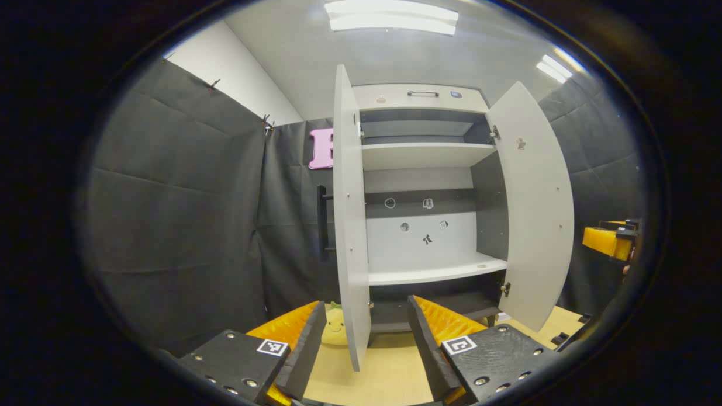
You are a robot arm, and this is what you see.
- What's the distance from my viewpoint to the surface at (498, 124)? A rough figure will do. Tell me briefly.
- The depth at the surface at (498, 124) is 245 millimeters.
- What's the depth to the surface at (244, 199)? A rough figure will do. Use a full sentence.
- The surface at (244, 199) appears at a camera distance of 470 millimeters.
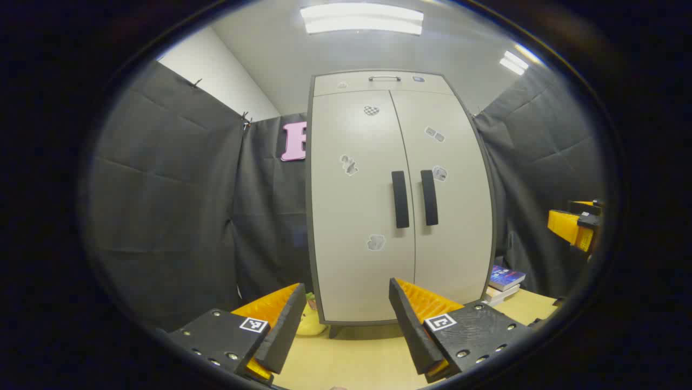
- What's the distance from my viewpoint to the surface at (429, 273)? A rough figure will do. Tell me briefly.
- The depth at the surface at (429, 273) is 407 millimeters.
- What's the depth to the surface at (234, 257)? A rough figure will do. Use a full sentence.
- The surface at (234, 257) appears at a camera distance of 911 millimeters.
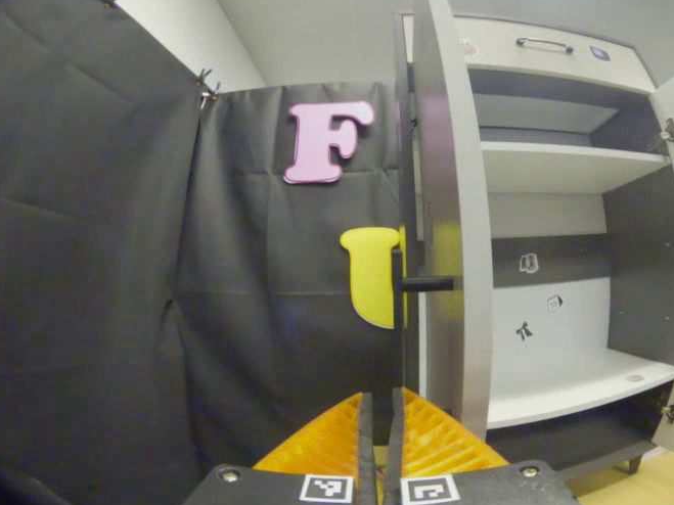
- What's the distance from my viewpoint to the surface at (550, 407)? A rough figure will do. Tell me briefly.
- The depth at the surface at (550, 407) is 220 millimeters.
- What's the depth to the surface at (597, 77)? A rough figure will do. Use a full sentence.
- The surface at (597, 77) appears at a camera distance of 189 millimeters.
